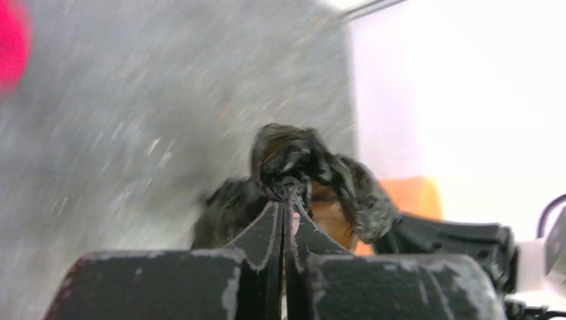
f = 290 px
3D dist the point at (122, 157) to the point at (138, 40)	6.2 inches
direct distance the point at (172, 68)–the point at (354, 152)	22.8 inches
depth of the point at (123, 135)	14.0 inches
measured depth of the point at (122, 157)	13.9 inches
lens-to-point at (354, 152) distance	33.6 inches
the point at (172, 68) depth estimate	16.3 inches
